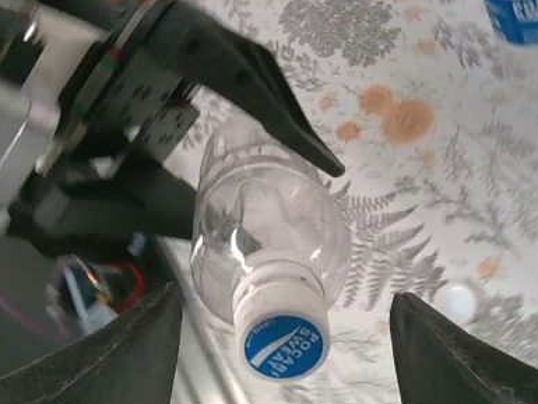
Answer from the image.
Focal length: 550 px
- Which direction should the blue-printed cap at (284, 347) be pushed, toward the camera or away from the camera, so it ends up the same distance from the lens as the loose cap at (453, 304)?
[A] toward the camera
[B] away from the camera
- B
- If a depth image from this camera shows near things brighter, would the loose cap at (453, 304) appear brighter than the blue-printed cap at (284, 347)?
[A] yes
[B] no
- B
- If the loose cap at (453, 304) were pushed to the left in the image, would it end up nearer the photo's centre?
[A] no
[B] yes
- B
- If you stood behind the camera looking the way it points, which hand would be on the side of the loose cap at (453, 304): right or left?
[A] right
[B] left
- A
